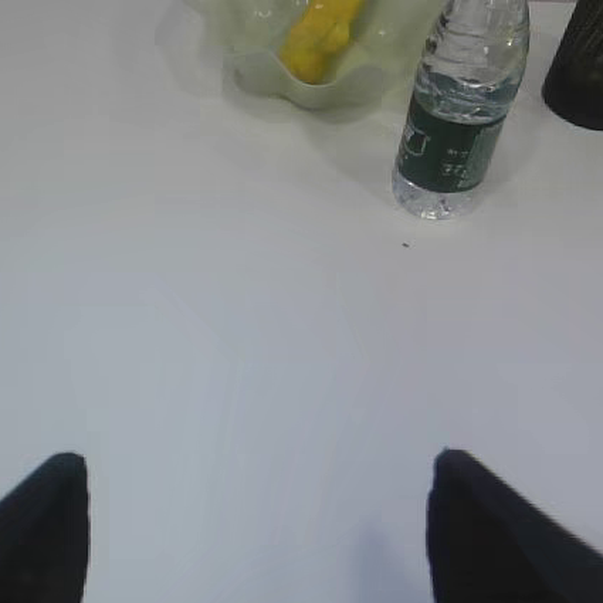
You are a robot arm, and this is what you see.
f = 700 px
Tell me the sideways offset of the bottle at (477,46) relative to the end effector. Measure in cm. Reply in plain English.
Should be 12.2 centimeters to the right.

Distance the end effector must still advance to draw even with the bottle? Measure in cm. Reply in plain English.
31.1 centimeters forward.

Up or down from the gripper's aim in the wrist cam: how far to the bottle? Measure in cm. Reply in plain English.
7.3 centimeters up.

